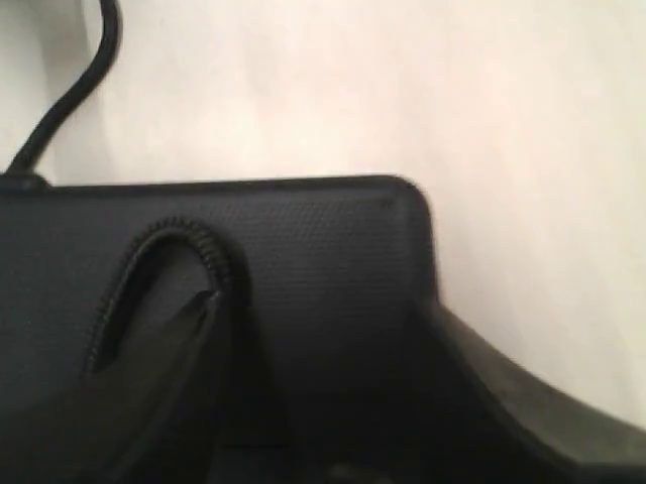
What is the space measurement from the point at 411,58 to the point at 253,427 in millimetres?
149

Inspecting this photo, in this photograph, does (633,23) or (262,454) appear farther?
(633,23)

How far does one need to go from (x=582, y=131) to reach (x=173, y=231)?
0.156 meters

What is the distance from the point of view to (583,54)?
0.642ft

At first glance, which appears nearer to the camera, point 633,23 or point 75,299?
point 75,299

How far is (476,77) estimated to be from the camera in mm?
200

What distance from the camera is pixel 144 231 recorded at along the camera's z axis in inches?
5.60

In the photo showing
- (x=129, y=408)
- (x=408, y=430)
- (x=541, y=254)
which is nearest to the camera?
(x=129, y=408)

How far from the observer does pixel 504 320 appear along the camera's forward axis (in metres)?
0.187

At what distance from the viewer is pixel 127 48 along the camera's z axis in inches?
8.46

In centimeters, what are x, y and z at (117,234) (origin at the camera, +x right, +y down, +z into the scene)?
(-5.9, 0.4, 14.5)

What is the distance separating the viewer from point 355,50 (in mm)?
205

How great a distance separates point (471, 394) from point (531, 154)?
0.437ft

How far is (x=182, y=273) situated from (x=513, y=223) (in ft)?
0.408

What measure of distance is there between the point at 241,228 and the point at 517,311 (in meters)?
0.111

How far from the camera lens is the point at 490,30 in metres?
0.201

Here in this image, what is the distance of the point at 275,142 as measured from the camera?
20.3 cm

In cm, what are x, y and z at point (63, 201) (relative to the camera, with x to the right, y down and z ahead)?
(-7.6, -0.6, 14.9)

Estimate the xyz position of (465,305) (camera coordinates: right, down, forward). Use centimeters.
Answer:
(5.5, 3.2, 18.9)

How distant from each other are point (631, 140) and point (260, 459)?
0.172m

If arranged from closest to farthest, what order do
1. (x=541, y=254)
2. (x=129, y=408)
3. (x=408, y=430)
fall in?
(x=129, y=408) < (x=408, y=430) < (x=541, y=254)

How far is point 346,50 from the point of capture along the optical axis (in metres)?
0.205

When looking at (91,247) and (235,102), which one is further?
(235,102)
